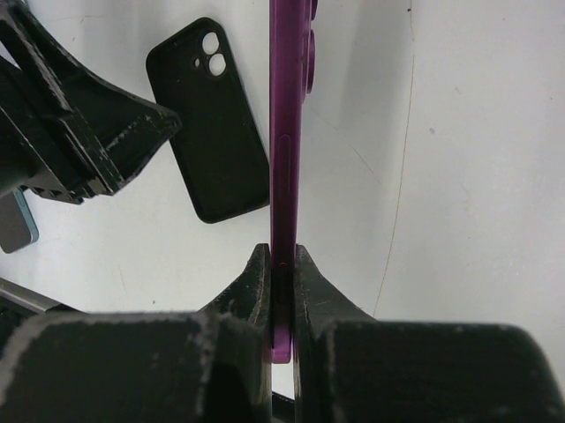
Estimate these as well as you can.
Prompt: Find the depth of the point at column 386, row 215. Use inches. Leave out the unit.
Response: 9.5

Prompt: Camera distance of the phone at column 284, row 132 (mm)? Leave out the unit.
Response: 90

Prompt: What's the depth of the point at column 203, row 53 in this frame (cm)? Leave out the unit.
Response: 27.7

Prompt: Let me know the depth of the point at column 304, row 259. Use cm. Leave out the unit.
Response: 12.1

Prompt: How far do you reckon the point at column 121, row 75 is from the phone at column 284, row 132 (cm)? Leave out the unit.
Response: 28.8

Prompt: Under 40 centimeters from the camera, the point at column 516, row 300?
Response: yes

